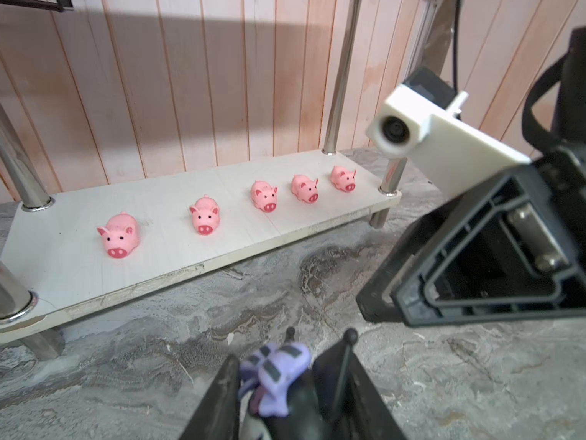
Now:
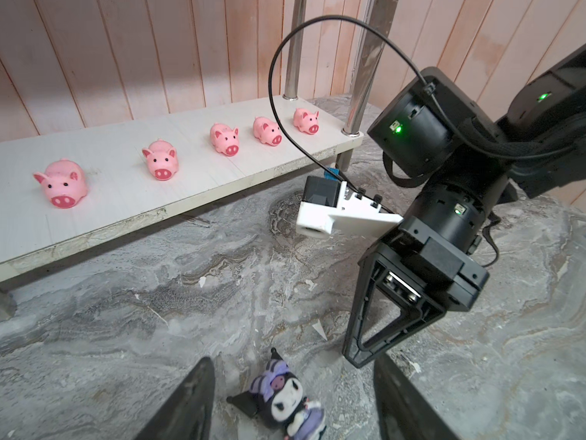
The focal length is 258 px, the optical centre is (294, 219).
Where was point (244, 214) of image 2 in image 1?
[276, 268]
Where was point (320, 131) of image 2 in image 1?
[357, 188]
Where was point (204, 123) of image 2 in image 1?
[246, 177]
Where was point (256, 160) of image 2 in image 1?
[292, 218]
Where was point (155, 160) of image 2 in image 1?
[200, 217]
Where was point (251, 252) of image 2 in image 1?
[280, 311]
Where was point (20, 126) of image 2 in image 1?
[93, 171]
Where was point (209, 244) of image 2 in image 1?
[240, 297]
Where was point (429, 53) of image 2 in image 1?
[472, 110]
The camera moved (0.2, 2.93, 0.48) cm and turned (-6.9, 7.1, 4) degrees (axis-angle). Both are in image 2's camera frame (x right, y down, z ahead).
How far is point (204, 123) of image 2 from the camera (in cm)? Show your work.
Same point in image 1: (246, 177)
Lens distortion: small, but non-square pixels can throw off triangulation
Depth by eye: about 38.2 cm
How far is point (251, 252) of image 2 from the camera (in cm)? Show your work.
Same point in image 1: (280, 311)
Lens distortion: small, but non-square pixels can throw off triangulation
Depth by eye: about 30.5 cm
